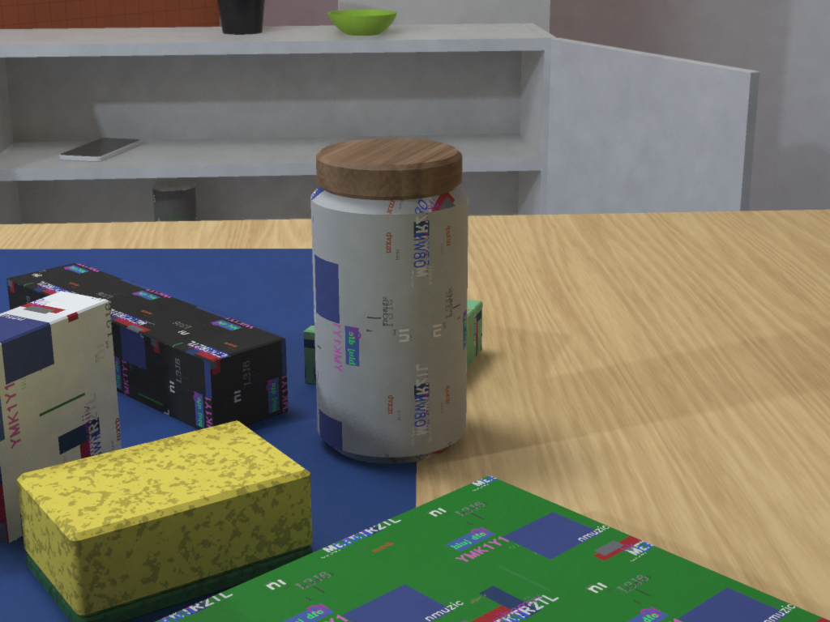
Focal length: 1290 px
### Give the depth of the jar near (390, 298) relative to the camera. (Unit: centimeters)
54.7 cm

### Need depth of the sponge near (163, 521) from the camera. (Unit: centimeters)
45.1 cm

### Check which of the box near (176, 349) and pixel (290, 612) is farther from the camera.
the box near (176, 349)

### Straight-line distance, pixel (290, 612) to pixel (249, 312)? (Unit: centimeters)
39.0 cm

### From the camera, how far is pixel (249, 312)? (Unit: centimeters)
78.5 cm

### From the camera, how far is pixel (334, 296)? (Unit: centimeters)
55.7 cm

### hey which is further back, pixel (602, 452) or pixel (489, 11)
pixel (489, 11)

